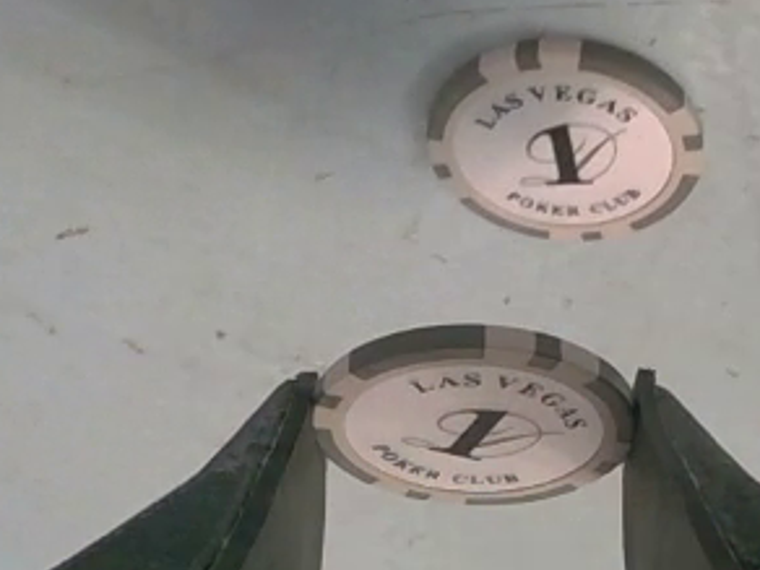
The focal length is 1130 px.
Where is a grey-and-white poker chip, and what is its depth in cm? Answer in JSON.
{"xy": [560, 118], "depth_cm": 15.8}
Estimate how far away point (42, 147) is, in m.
0.182
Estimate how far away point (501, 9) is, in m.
0.147
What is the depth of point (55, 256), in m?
0.207
